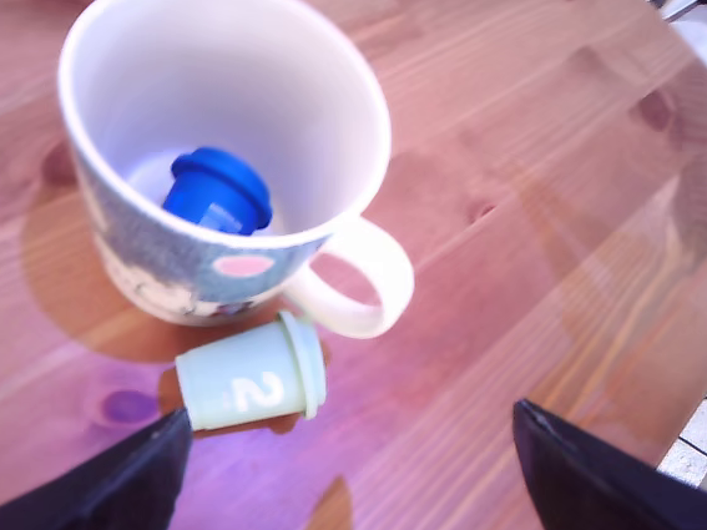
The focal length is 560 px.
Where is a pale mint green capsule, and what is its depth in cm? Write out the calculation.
Location: (254, 384)
Opposite edges: (180, 385), (322, 359)
Span in pixels = sqrt((322 - 180)**2 + (385 - 359)**2) = 144 px
Actual span ~ 4.4 cm
Distance from the camera = focal length * actual span / span in pixels = 560 * 4.4 / 144 = 17.1 cm
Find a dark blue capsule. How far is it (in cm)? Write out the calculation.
Location: (217, 193)
Opposite edges: (172, 175), (271, 208)
Span in pixels = sqrt((271 - 172)**2 + (208 - 175)**2) = 104 px
Actual span ~ 3.5 cm
Distance from the camera = focal length * actual span / span in pixels = 560 * 3.5 / 104 = 18.8 cm
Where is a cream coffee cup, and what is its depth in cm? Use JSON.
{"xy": [241, 92], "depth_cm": 18.6}
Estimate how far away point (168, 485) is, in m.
0.114
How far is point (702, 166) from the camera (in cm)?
33.7
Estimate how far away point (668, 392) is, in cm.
26.3
